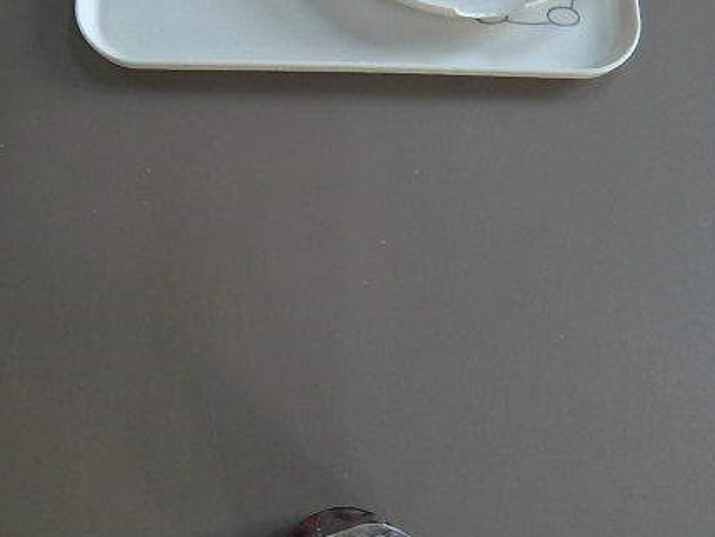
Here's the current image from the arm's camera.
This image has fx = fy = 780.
> I'd like the distance from the camera to the spot at pixel (480, 427). Measure in cm.
Around 37.7 cm.
> Could you estimate how far the spot at pixel (262, 120) is from the camera (cm)?
Depth: 40.3 cm.
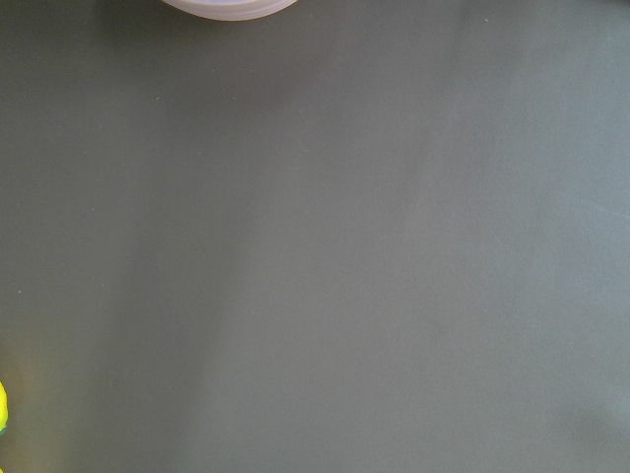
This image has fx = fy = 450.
> I'd like the distance from the camera to the spot at pixel (368, 71). Measure in cm.
Around 38.4 cm.
> Could you estimate how far the spot at pixel (412, 212) is from the camera (cm)?
Depth: 38.6 cm.
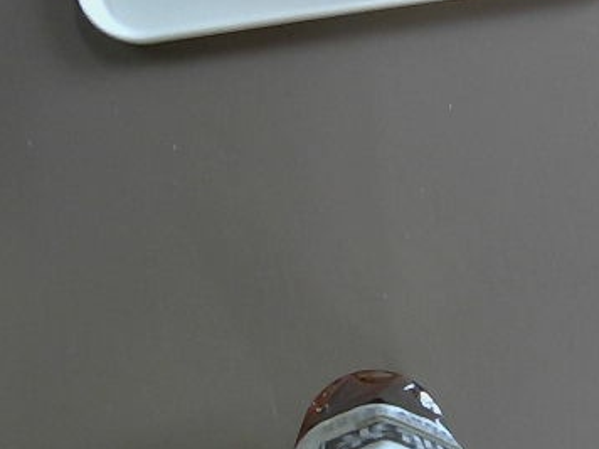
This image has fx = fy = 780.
> I'd like the distance from the camera to the spot at pixel (251, 207). Measure in cm.
Around 38.7 cm.
> Could you estimate how far the spot at pixel (515, 93) is from the camera (cm)?
Depth: 37.7 cm.
